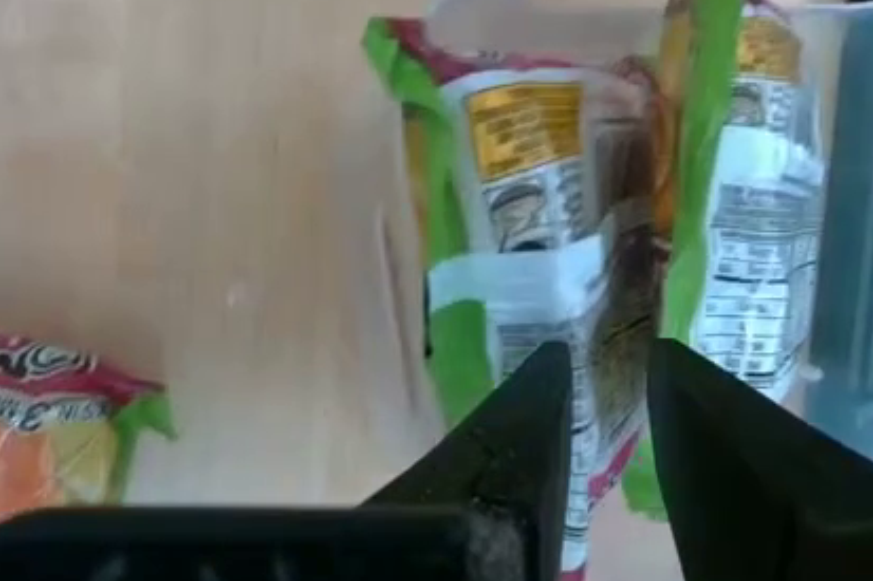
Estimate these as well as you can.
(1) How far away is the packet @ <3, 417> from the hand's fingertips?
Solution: Approx. 11.2 cm
